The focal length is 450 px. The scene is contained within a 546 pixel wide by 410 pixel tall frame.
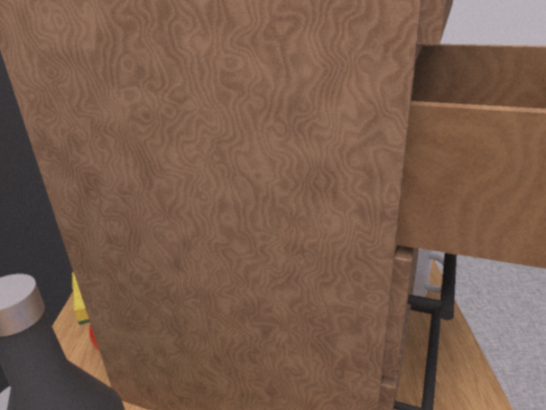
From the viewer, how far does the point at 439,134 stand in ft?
0.876

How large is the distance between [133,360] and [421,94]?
40.6 cm

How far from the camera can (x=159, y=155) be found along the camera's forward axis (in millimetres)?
334

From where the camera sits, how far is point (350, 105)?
26.5 cm

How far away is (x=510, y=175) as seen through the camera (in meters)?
0.264

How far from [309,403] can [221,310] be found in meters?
0.119

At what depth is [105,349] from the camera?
48.9 centimetres

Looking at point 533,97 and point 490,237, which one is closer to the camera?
point 490,237

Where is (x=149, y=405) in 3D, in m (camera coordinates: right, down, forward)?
(-0.141, 0.229, 0.512)

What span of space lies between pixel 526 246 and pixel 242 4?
226 millimetres

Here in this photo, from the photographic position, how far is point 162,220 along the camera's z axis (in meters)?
0.365

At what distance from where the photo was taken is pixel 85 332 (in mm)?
631

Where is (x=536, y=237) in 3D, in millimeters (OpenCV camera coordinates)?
(162, 20, 275)

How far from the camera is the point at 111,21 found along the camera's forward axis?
0.970ft

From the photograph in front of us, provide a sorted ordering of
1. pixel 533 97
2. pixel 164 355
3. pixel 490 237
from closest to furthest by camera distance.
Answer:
pixel 490 237 < pixel 533 97 < pixel 164 355

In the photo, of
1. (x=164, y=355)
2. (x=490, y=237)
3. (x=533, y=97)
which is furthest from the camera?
(x=164, y=355)

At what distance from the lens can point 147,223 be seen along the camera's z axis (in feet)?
1.222

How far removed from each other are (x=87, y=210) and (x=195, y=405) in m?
0.237

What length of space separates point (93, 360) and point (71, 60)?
1.356 ft

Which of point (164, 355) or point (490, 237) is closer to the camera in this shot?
point (490, 237)

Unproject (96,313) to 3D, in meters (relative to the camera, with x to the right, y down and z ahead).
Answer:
(-0.181, 0.112, 0.462)

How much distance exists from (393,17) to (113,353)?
0.430 metres
